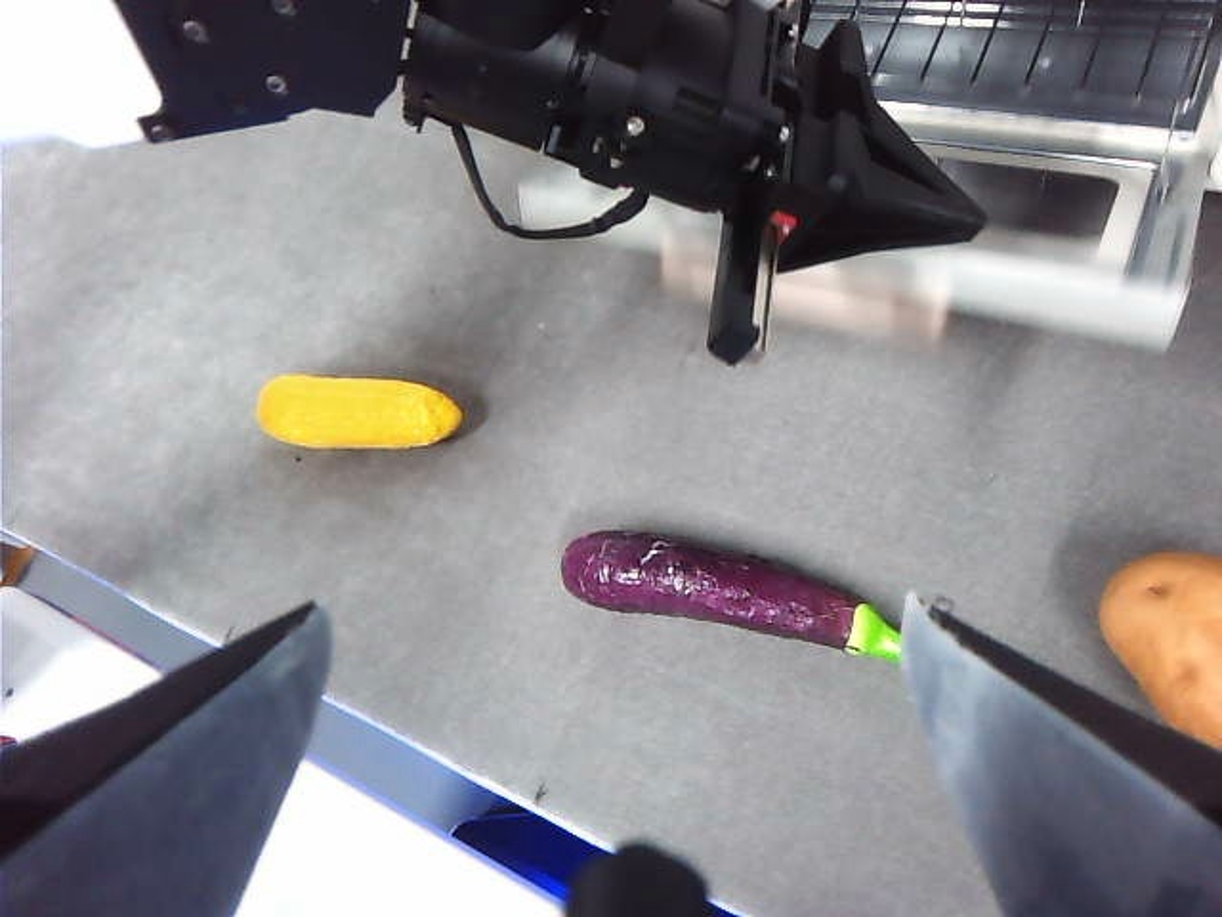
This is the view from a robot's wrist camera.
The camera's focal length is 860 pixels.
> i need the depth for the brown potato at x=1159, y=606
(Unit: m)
The depth is 0.325 m.
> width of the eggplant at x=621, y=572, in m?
Just about 0.032 m.
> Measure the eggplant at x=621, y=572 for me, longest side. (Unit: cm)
About 15.1 cm, I think.
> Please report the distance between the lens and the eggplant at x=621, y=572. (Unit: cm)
Maybe 40.6 cm.
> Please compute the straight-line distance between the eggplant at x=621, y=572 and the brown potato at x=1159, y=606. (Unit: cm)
Around 21.8 cm, point to point.
